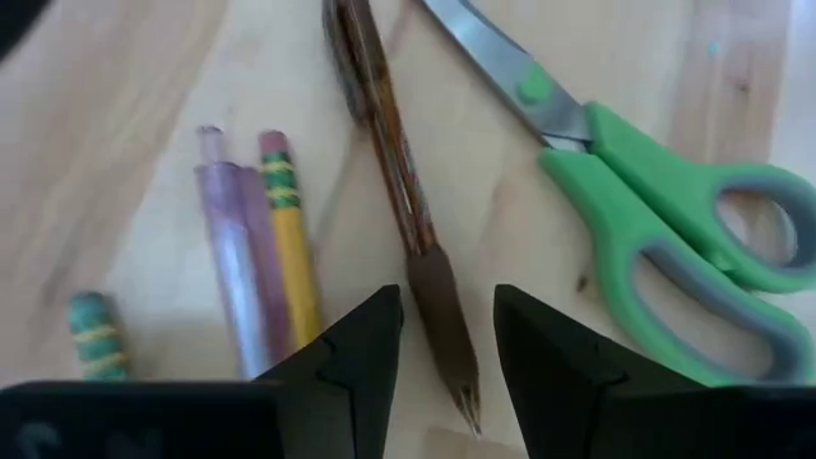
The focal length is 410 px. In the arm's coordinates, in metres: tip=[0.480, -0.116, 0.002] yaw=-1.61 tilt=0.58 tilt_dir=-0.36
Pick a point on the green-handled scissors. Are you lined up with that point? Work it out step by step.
Green-handled scissors: at (650, 166)
Spot straight below the gripper: (449, 305)
Gap right in the picture ≈ 0.058 m
Gap up in the picture ≈ 0.040 m
Picture right, in the arm's axes = (cos(yaw), sin(yaw)) = (cos(-1.61), sin(-1.61)) = (-0.039, -0.999)
Picture up, in the arm's axes = (-sin(yaw), cos(yaw)) = (0.999, -0.039)
Move = gap right * picture right + gap up * picture up = 0.058 * (-0.039, -0.999) + 0.040 * (0.999, -0.039) = (0.038, -0.060) m
Target = tip + move = (0.480, -0.116) + (0.038, -0.060) = (0.518, -0.176) m
Distance to move = sqrt(0.038^2 + (-0.060)^2) = 0.071 m
Lined up (within 0.02 m)? 0.071 >= 0.02, so no
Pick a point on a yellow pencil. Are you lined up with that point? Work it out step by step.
Yellow pencil: at (287, 242)
Spot straight below the gripper: (449, 305)
Gap right in the picture ≈ -0.042 m
Gap up in the picture ≈ 0.015 m
Picture right, in the arm's axes = (cos(yaw), sin(yaw)) = (cos(-1.61), sin(-1.61)) = (-0.039, -0.999)
Picture up, in the arm's axes = (-sin(yaw), cos(yaw)) = (0.999, -0.039)
Move = gap right * picture right + gap up * picture up = -0.042 * (-0.039, -0.999) + 0.015 * (0.999, -0.039) = (0.017, 0.041) m
Target = tip + move = (0.480, -0.116) + (0.017, 0.041) = (0.497, -0.075) m
Distance to move = sqrt(0.017^2 + 0.041^2) = 0.044 m
Lined up (within 0.02 m)? 0.044 >= 0.02, so no
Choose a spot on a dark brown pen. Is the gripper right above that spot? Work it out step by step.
Dark brown pen: at (398, 179)
Spot straight below the gripper: (449, 305)
Gap right in the picture ≈ -0.014 m
Gap up in the picture ≈ 0.033 m
Picture right, in the arm's axes = (cos(yaw), sin(yaw)) = (cos(-1.61), sin(-1.61)) = (-0.039, -0.999)
Picture up, in the arm's axes = (-sin(yaw), cos(yaw)) = (0.999, -0.039)
Move = gap right * picture right + gap up * picture up = -0.014 * (-0.039, -0.999) + 0.033 * (0.999, -0.039) = (0.034, 0.013) m
Target = tip + move = (0.480, -0.116) + (0.034, 0.013) = (0.514, -0.103) m
Distance to move = sqrt(0.034^2 + 0.013^2) = 0.036 m
Lined up (within 0.02 m)? 0.036 >= 0.02, so no
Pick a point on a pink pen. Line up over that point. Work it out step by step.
Pink pen: at (230, 255)
Spot straight below the gripper: (449, 305)
Gap right in the picture ≈ -0.055 m
Gap up in the picture ≈ 0.012 m
Picture right, in the arm's axes = (cos(yaw), sin(yaw)) = (cos(-1.61), sin(-1.61)) = (-0.039, -0.999)
Picture up, in the arm's axes = (-sin(yaw), cos(yaw)) = (0.999, -0.039)
Move = gap right * picture right + gap up * picture up = -0.055 * (-0.039, -0.999) + 0.012 * (0.999, -0.039) = (0.014, 0.054) m
Target = tip + move = (0.480, -0.116) + (0.014, 0.054) = (0.494, -0.062) m
Distance to move = sqrt(0.014^2 + 0.054^2) = 0.056 m
Already lined up (within 0.02 m)? 0.056 >= 0.02, so no
